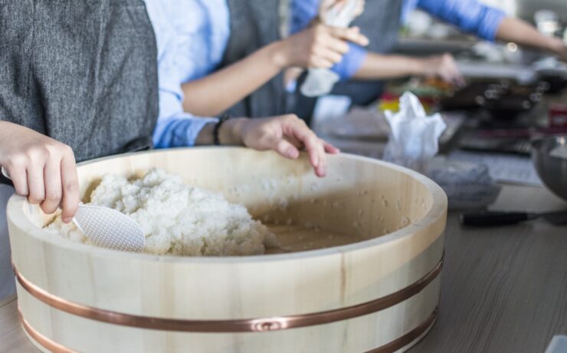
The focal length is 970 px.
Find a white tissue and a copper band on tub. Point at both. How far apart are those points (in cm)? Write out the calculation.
White tissue: pixel (413, 134), depth ≈ 177.0 cm
Copper band on tub: pixel (228, 323), depth ≈ 118.1 cm
Difference in the image plane ≈ 39.6 cm
Depth difference = 177.0 - 118.1 = 58.9 cm
Distance = sqrt(difference in the image plane^2 + depth difference^2) = sqrt(39.6^2 + 58.9^2) = 71.0 cm
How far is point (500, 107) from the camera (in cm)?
243.9
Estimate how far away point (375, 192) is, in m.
1.556
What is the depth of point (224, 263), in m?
1.159
